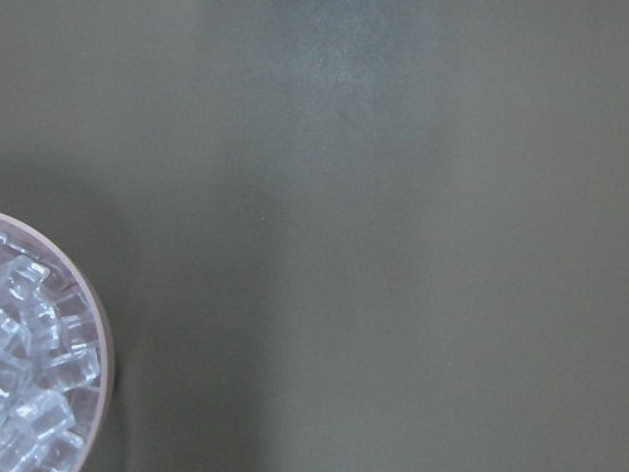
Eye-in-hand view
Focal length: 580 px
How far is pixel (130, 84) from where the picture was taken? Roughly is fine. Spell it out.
four hundred fifty-two millimetres
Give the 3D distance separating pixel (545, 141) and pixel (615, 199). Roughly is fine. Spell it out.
sixty-nine millimetres
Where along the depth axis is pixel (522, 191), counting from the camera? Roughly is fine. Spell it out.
four hundred forty-three millimetres
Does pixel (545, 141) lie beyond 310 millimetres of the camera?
yes
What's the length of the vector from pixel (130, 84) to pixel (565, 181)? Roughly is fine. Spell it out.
three hundred forty-six millimetres
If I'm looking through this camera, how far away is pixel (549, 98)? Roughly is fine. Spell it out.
four hundred fifty-three millimetres
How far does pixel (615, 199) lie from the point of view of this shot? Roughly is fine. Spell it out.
four hundred forty-two millimetres
